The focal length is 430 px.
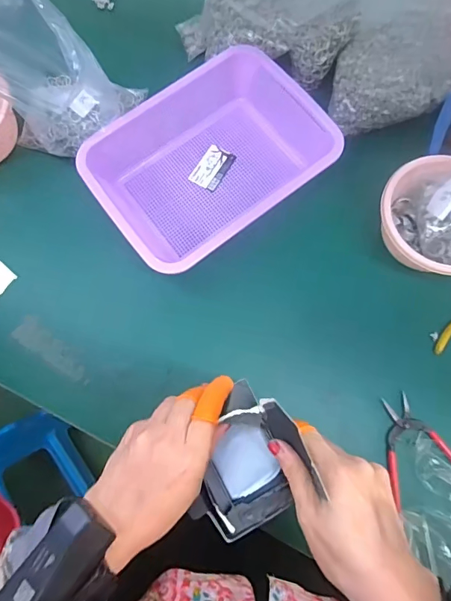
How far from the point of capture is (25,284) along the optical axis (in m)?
0.58

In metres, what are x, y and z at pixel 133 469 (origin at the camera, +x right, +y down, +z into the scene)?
(-0.067, 0.120, 0.322)

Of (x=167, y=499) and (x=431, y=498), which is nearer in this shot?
(x=167, y=499)

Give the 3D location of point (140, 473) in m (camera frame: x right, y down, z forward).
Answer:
(-0.061, 0.122, 0.319)

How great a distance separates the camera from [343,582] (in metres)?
0.30

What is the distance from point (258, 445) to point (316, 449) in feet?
0.19

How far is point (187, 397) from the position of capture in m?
0.36

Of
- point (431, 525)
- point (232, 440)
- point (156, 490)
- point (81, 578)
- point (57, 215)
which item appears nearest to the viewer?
point (81, 578)

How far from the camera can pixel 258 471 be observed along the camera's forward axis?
36.4cm

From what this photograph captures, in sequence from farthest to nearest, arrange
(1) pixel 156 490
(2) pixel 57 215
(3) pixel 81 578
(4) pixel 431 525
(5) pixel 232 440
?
(2) pixel 57 215
(4) pixel 431 525
(5) pixel 232 440
(1) pixel 156 490
(3) pixel 81 578

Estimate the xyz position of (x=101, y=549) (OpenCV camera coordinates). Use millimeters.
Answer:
(-77, 152, 280)

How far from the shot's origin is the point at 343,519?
0.979 feet

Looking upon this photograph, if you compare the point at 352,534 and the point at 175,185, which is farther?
the point at 175,185

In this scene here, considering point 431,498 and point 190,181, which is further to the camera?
point 190,181

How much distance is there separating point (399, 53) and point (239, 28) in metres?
0.23

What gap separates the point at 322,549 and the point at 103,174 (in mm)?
489

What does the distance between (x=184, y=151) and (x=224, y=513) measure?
18.74 inches

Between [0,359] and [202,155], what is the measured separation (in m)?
0.40

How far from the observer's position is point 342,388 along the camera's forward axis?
0.59 meters

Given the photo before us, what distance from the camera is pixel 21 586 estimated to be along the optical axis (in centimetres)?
26.3

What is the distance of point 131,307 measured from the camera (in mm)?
605

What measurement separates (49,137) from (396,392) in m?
0.57

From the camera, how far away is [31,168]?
60.5 centimetres
